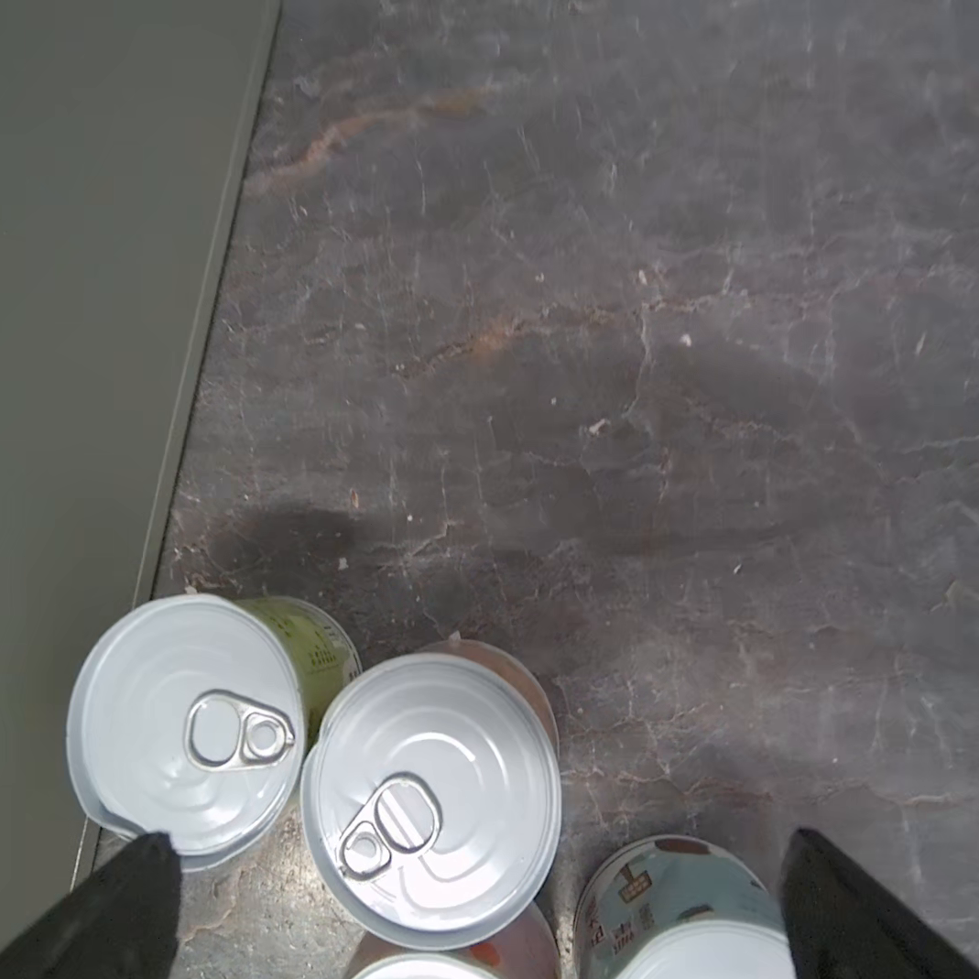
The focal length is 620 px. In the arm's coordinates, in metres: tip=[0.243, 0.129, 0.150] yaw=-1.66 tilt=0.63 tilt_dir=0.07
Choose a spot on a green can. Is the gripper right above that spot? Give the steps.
Green can: pixel (185, 734)
Going straight down, the gripper lands at: (506, 762)
Error right in the image ≈ -0.096 m
Error up in the image ≈ 0.005 m
Image right, in the arm's axes = (cos(yaw), sin(yaw)) = (cos(-1.66), sin(-1.66)) = (-0.089, -0.996)
Image up, in the arm's axes = (-sin(yaw), cos(yaw)) = (0.996, -0.089)
Move = error right × image right + error up × image up = -0.096 × (-0.089, -0.996) + 0.005 × (0.996, -0.089) = (0.014, 0.095) m
New position = tip + move = (0.243, 0.129) + (0.014, 0.095) = (0.257, 0.224) m
Distance to move = √(0.014² + 0.095²) = 0.096 m
Lined up (within 0.02 m)? 0.096 ≥ 0.02, so no
